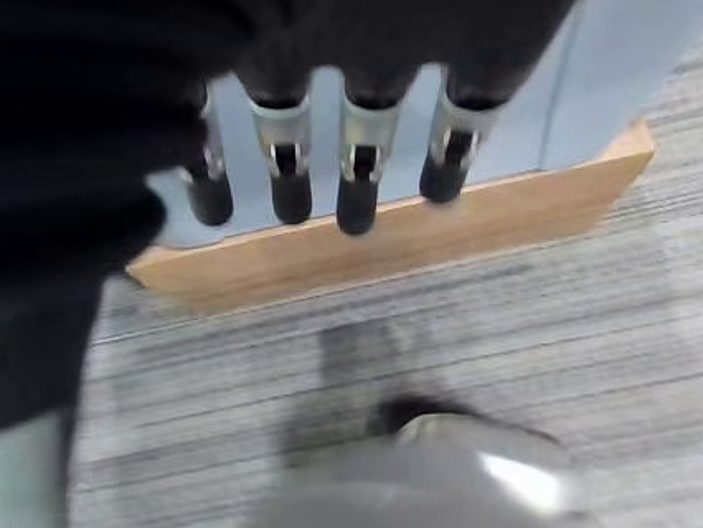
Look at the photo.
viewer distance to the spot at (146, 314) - 0.69 meters
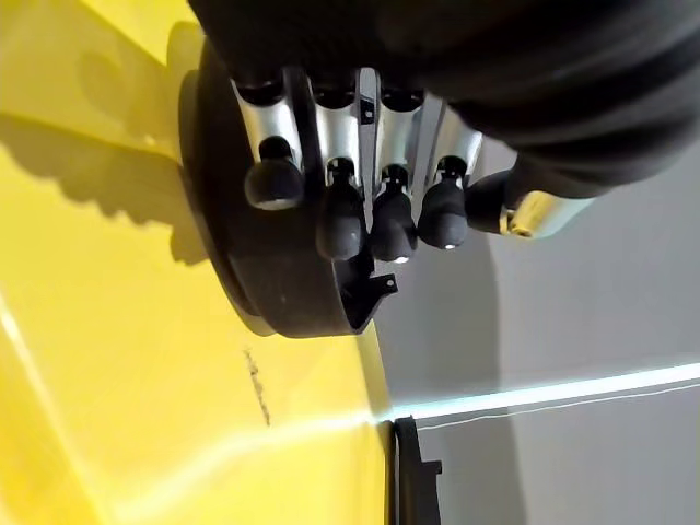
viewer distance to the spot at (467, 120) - 0.06 meters
